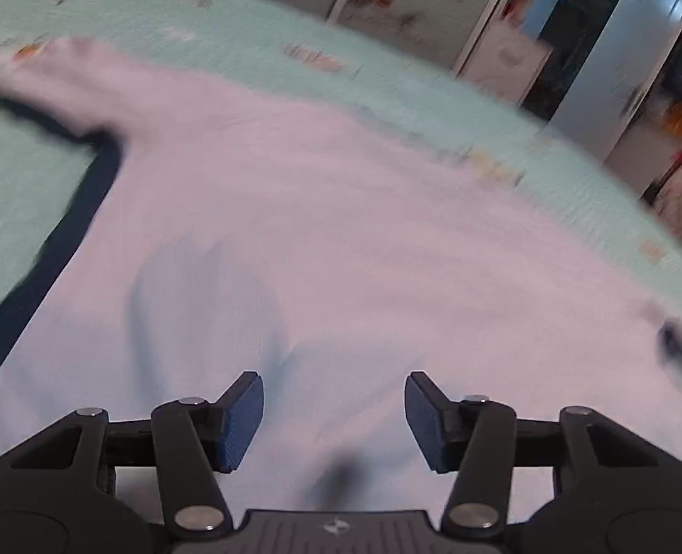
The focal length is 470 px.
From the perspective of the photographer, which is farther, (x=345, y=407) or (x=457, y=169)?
(x=457, y=169)

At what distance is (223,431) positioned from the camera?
0.10 meters

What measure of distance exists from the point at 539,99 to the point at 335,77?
11.363 ft

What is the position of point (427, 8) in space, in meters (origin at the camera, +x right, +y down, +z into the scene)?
(0.421, -1.298, 1.976)

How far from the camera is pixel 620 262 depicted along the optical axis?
1.880 ft

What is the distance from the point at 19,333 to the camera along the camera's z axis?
0.449 ft

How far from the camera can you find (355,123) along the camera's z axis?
0.49 m

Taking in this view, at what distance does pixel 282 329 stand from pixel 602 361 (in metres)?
0.25

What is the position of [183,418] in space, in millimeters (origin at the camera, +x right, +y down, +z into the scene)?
(-33, 30, 91)

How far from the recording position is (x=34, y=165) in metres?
0.21

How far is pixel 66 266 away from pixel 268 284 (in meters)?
0.10

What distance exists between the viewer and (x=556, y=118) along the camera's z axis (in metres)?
3.22

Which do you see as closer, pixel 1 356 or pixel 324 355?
pixel 1 356

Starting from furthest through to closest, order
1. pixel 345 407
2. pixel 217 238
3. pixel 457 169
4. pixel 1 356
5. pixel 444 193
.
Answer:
pixel 457 169
pixel 444 193
pixel 217 238
pixel 345 407
pixel 1 356

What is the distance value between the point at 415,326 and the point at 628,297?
0.36 m

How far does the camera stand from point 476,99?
1124 mm

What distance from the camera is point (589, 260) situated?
0.50 metres

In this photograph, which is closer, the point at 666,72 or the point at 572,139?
the point at 666,72

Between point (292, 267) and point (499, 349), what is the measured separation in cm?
13.0

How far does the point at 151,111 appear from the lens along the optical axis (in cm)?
30.2

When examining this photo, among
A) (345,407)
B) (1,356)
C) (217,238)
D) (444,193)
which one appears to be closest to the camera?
(1,356)

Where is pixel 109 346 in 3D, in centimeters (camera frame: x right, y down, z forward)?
(-8.5, 2.6, 15.5)

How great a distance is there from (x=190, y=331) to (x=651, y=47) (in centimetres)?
307.5
